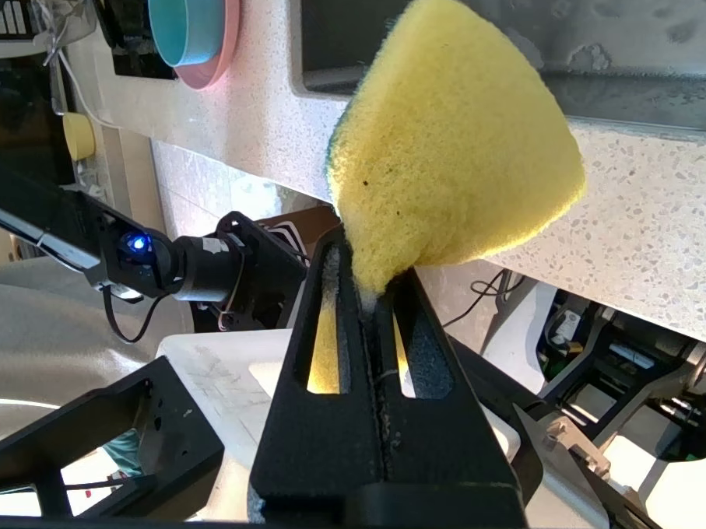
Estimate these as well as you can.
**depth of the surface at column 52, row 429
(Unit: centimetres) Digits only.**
29.2

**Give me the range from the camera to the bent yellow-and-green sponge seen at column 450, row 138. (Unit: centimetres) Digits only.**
11.3

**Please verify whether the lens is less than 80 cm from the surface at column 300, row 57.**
Yep

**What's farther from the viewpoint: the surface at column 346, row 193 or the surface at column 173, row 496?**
surface at column 173, row 496

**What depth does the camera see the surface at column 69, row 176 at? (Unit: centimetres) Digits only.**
130.7

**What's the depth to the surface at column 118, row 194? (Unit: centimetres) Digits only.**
125.0

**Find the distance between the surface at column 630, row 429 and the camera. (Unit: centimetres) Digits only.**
108.1

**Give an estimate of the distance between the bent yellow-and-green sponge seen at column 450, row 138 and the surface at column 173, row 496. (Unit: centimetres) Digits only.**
24.2

